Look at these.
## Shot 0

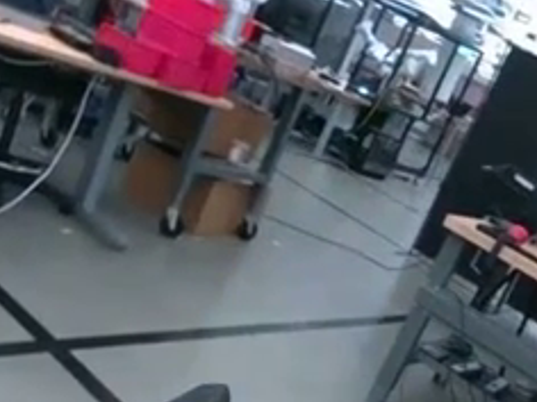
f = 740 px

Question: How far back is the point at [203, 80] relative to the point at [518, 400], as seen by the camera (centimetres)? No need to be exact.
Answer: 58

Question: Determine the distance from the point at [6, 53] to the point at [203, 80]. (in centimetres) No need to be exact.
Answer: 75

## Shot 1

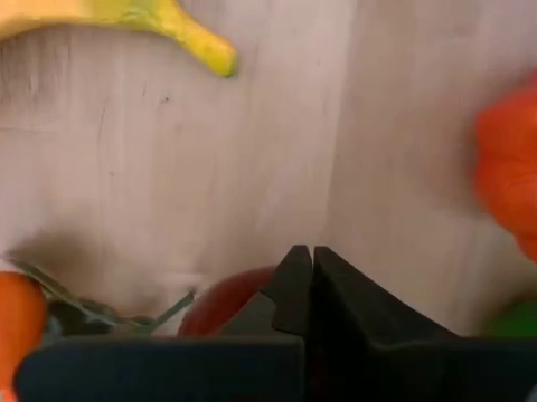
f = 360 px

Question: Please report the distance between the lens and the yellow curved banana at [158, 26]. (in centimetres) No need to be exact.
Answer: 12

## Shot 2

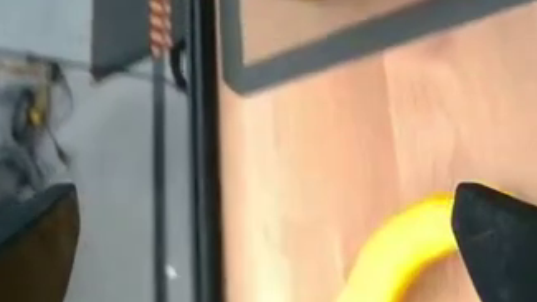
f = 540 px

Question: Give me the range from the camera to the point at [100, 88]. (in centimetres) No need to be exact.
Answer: 222

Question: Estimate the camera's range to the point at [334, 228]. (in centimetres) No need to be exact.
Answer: 37

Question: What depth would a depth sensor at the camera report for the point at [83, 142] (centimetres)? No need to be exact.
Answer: 225

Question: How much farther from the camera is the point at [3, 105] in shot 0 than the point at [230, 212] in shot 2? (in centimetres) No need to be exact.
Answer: 317

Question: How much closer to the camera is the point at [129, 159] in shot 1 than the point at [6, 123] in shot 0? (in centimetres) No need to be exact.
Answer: 329

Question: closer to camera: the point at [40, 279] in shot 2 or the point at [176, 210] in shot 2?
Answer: point at [40, 279] in shot 2

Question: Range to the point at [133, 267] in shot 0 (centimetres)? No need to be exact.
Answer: 322

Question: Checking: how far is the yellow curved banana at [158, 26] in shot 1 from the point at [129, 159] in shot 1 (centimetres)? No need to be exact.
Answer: 5

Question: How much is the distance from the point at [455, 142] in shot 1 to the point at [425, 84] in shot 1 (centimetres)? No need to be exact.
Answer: 3

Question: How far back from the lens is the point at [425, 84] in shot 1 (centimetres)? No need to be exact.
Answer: 14

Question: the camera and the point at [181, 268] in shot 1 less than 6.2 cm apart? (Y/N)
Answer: N

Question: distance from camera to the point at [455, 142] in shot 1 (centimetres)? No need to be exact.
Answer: 14

